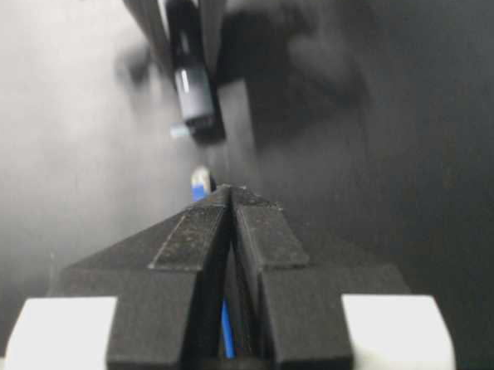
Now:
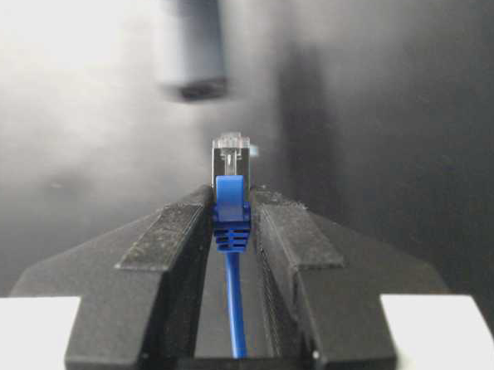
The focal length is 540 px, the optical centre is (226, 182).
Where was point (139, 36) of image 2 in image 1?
[117, 44]
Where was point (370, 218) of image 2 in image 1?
[279, 146]
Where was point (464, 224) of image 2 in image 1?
[342, 144]
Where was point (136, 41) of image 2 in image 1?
[114, 47]
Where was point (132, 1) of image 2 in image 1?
[111, 23]
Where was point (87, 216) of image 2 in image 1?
[80, 160]
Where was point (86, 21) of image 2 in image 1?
[79, 37]
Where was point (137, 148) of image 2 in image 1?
[116, 114]
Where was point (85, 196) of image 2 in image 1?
[79, 147]
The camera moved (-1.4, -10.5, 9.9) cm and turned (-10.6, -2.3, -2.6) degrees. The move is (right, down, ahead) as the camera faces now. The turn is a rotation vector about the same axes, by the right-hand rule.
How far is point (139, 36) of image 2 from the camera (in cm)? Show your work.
Same point in image 1: (117, 44)
Lens distortion: small
Corrected for the turn = (117, 44) rotated by (10.6, 2.3, 2.6) degrees = (142, -72)
Parallax in y = -72 − 36 = -108 px
Pixels from centre = -72 − 182 = -254 px
Depth = (focal length × move down − pixels from centre × move ahead) ÷ parallax = (540 × (-10.5) − (-254) × 9.9) ÷ (-108) = (-5670 − (-2514.6)) ÷ (-108) = -3155.4 ÷ (-108) = 29.2 cm
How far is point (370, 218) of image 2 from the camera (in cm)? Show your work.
Same point in image 1: (279, 146)
Lens distortion: small
Corrected for the turn = (279, 146) rotated by (10.6, 2.3, 2.6) degrees = (307, 46)
Parallax in y = 46 − 218 = -172 px
Pixels from centre = 46 − 182 = -136 px
Depth = (focal length × move down − pixels from centre × move ahead) ÷ parallax = (540 × (-10.5) − (-136) × 9.9) ÷ (-172) = (-5670 − (-1346.4)) ÷ (-172) = -4323.6 ÷ (-172) = 25.1 cm
